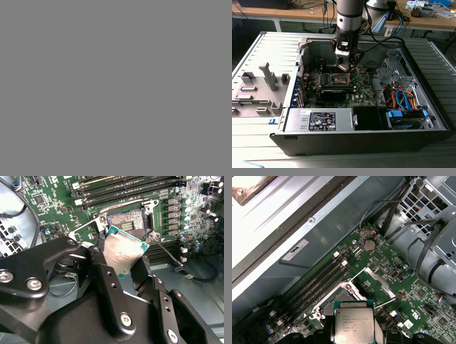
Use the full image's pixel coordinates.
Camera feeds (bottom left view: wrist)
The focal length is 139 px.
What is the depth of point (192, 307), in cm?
10.1
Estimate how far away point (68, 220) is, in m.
0.22
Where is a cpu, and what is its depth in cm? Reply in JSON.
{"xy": [122, 250], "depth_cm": 14.3}
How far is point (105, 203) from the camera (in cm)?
20.7
